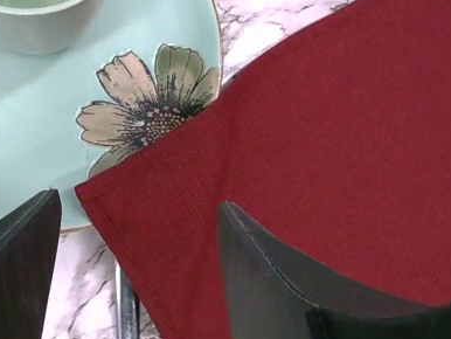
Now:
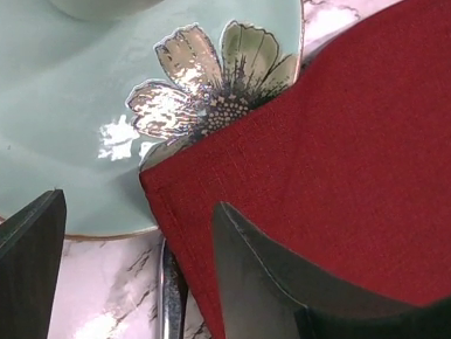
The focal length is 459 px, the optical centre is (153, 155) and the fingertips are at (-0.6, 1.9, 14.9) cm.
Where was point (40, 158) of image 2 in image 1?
[3, 171]
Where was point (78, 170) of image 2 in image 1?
[36, 179]
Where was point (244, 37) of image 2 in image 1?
[173, 57]
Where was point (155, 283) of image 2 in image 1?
[112, 273]
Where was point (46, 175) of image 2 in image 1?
[9, 185]
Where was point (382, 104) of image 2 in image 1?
[309, 112]
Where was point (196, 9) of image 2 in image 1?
[130, 37]
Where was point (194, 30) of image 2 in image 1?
[129, 55]
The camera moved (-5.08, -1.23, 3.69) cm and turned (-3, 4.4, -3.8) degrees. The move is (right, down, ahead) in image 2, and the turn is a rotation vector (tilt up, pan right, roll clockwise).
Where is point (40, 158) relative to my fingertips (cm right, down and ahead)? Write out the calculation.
In image 1: (3, 171)
Lens distortion: small
With the camera's turn undone = (3, 171) rotated by (3, -4.4, 3.8) degrees = (-37, 136)
Shift in x = -37 - 40 = -77 px
Pixels from centre = -37 - 153 = -190 px
Depth = (focal length × move right - pixels from centre × move ahead) / shift = (459 × (-5.08) - (-190) × 3.69) / (-77) = (-2331.72 - (-701.1)) / (-77) = -1630.62 / (-77) = 21.2 cm
Right of the camera = (x - centre x) × depth / focal length = (40 - 153) × 21.2 / 459 = -5.2 cm
Down from the camera = (y - centre y) × depth / focal length = (158 - 155) × 21.2 / 459 = 0.1 cm
From the fingertips = (right, down, depth) - fingertips = (-5.2, 0.1, 21.2) - (-0.6, 1.9, 14.9) = (-4.6, -1.8, 6.3) cm
Would the fingertips close on that exact spot? no
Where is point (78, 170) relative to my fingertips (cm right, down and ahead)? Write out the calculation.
In image 1: (36, 179)
Lens distortion: small
With the camera's turn undone = (36, 179) rotated by (3, -4.4, 3.8) degrees = (-3, 146)
Shift in x = -3 - 78 = -81 px
Pixels from centre = -3 - 153 = -156 px
Depth = (focal length × move right - pixels from centre × move ahead) / shift = (459 × (-5.08) - (-156) × 3.69) / (-81) = (-2331.72 - (-575.64)) / (-81) = -1756.08 / (-81) = 21.7 cm
Right of the camera = (x - centre x) × depth / focal length = (78 - 153) × 21.7 / 459 = -3.5 cm
Down from the camera = (y - centre y) × depth / focal length = (170 - 155) × 21.7 / 459 = 0.7 cm
From the fingertips = (right, down, depth) - fingertips = (-3.5, 0.7, 21.7) - (-0.6, 1.9, 14.9) = (-2.9, -1.2, 6.8) cm
Would the fingertips close on that exact spot? no
